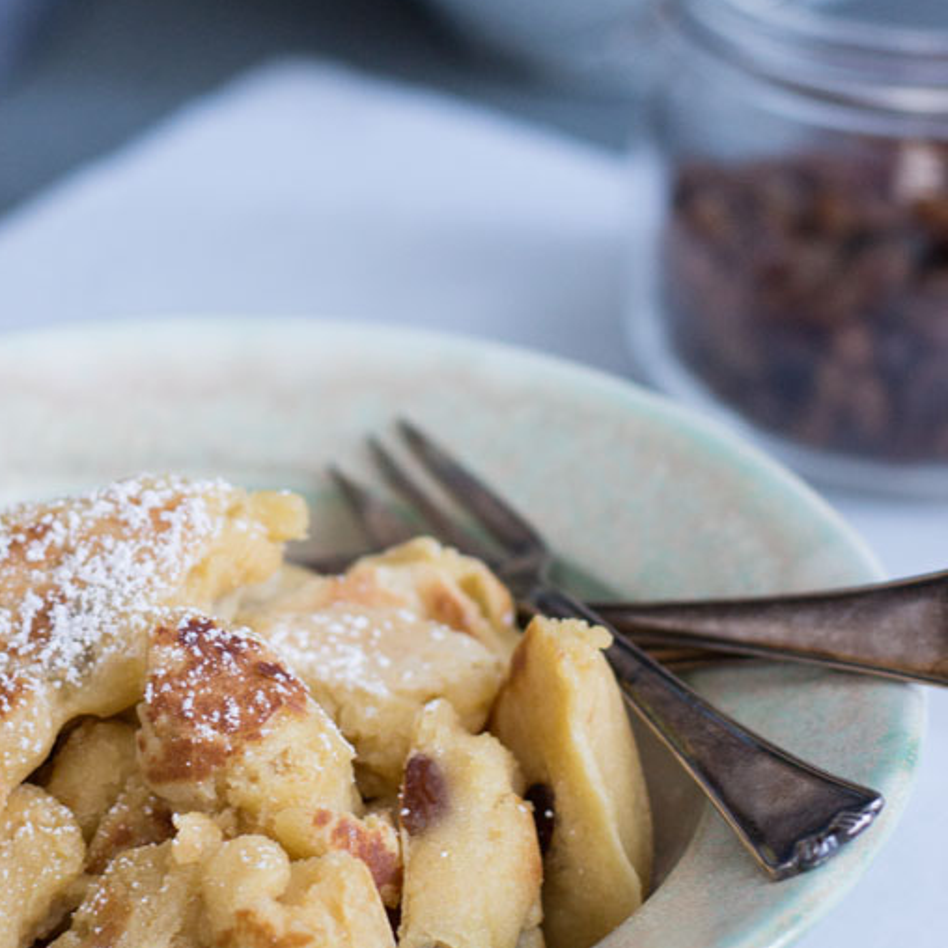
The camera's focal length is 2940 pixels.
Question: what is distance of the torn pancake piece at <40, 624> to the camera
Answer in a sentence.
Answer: Looking through the camera, the torn pancake piece at <40, 624> is about 44.6 cm away.

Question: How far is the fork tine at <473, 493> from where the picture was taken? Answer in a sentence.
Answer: The distance from the camera to the fork tine at <473, 493> is 53.2 cm.

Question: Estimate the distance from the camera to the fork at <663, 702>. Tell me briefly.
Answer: The depth at the fork at <663, 702> is 46.1 cm.

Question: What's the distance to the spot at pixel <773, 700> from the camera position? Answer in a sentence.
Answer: The distance from the camera to the spot at pixel <773, 700> is 46.3 cm.

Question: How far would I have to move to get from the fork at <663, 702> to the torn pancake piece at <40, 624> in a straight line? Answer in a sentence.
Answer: Measured in 3D, the distance from the fork at <663, 702> to the torn pancake piece at <40, 624> is 9.8 cm.

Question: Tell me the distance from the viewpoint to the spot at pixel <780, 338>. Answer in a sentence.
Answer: The spot at pixel <780, 338> has a depth from the camera of 64.9 cm.

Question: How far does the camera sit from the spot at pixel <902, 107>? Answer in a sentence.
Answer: From the viewpoint of this photo, the spot at pixel <902, 107> is 64.0 cm away.

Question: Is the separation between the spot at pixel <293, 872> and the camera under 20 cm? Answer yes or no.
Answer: no

